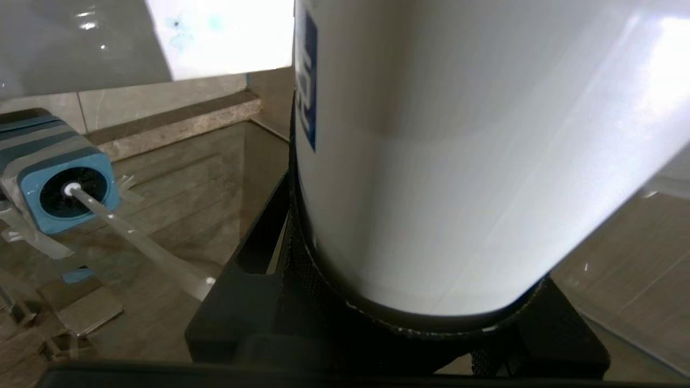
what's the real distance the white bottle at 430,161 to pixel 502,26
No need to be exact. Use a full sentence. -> The direct distance between the white bottle at 430,161 and pixel 502,26 works out to 2 cm.
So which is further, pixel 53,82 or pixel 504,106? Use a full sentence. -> Between pixel 504,106 and pixel 53,82, the one that lies farther from the camera is pixel 53,82.
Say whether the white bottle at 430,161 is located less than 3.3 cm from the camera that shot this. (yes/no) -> No.
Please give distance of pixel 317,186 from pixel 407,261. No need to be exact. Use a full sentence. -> From pixel 317,186 to pixel 407,261 it is 2 cm.
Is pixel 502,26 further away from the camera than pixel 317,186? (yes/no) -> No.
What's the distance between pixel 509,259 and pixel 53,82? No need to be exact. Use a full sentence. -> The distance of pixel 509,259 from pixel 53,82 is about 25 cm.
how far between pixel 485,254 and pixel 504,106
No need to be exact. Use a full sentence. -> In the real scene, pixel 485,254 and pixel 504,106 are separated by 3 cm, point to point.
